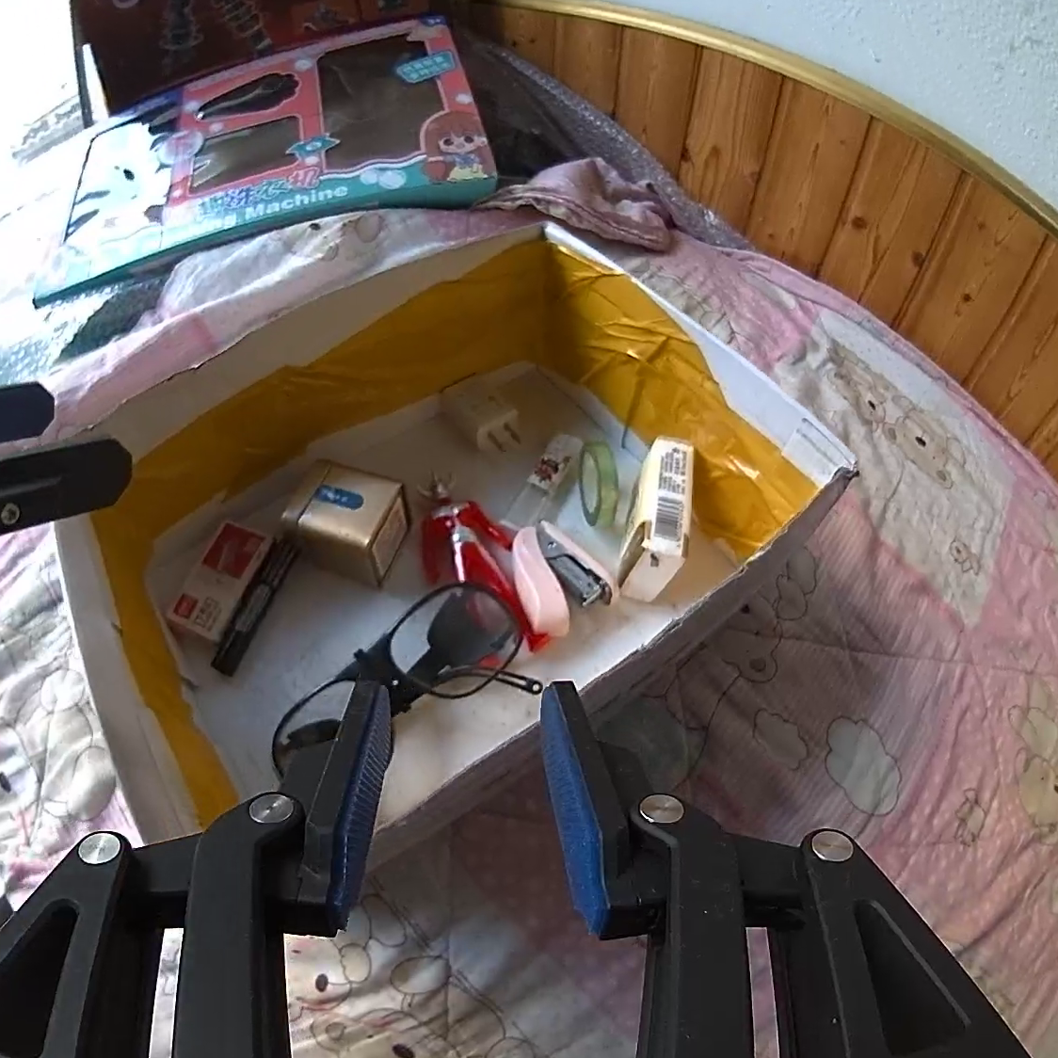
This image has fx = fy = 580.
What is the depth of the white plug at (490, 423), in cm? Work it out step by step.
True size ≈ 6.0 cm
Edges: (448, 387), (518, 447)
Size in pixels = √((518 − 448)² + (447 − 387)²) = 92 px
Depth = focal length × true size / size in pixels = 580 × 6.0 / 92 = 37.8 cm
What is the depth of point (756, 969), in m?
0.201
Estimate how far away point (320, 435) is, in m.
0.338
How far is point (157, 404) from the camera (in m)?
0.252
